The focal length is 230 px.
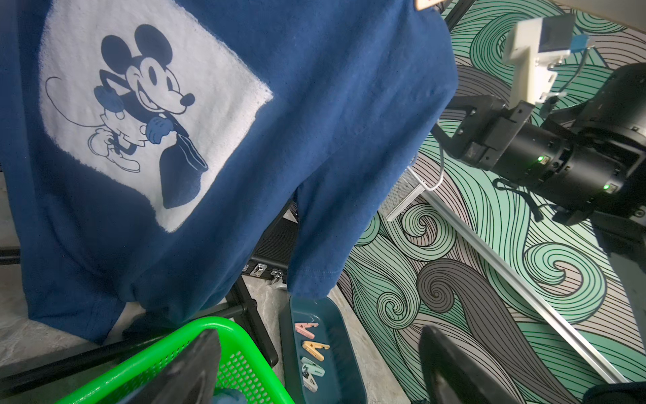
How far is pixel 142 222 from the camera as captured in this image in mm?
263

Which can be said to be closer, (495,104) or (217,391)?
(495,104)

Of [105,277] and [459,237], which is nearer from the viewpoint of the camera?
[105,277]

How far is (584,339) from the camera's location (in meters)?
0.514

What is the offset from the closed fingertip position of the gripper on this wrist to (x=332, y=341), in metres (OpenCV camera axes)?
(0.036, 0.271, 0.482)

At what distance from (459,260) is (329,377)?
0.480m

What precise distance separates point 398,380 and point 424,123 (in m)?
0.812

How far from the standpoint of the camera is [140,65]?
0.190 m

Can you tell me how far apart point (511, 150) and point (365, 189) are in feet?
0.507

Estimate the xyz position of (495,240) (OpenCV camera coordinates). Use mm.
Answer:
(498, 90, 638)

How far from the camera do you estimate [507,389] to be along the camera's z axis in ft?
1.936

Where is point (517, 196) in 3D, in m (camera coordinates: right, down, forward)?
(0.547, -0.027, 0.621)

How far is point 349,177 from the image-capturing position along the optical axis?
246 millimetres

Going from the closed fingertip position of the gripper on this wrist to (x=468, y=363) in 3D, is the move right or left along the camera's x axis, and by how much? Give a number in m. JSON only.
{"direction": "right", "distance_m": 0.047}

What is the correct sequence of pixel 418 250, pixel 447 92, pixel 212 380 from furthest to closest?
pixel 418 250, pixel 447 92, pixel 212 380

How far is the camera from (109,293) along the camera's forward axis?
0.333 metres

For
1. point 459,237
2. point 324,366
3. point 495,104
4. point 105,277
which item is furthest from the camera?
point 459,237

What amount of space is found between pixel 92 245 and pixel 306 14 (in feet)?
1.137

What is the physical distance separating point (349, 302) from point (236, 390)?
584mm

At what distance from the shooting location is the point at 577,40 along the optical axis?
0.212m

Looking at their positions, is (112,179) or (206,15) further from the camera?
(112,179)

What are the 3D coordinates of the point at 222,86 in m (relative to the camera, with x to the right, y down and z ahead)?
(-0.085, -0.099, 0.200)

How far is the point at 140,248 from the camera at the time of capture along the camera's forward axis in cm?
27.5

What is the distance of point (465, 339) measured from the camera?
650 millimetres

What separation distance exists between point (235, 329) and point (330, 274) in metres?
0.195

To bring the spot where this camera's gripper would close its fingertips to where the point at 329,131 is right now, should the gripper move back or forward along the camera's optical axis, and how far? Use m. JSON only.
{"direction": "forward", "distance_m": 0.130}

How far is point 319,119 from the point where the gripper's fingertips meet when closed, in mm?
176
